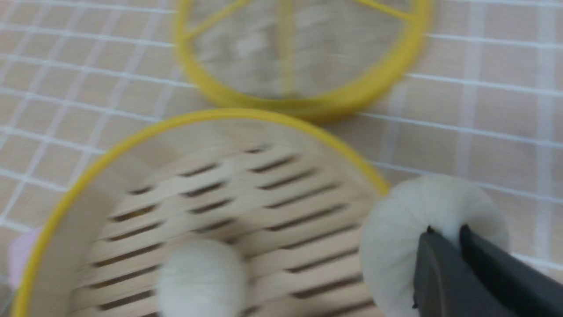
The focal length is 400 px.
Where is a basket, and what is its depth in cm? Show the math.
Location: (301, 58)
Edge pixels: (180, 61), (413, 61)
Apparent span = 413 - 180 = 233 px
Actual span ≈ 18.5 cm
Distance = focal length × actual span / apparent span = 400 × 18.5 / 233 = 31.8 cm
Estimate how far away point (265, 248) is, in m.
0.240
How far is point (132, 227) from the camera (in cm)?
26.6
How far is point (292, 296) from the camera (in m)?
0.225
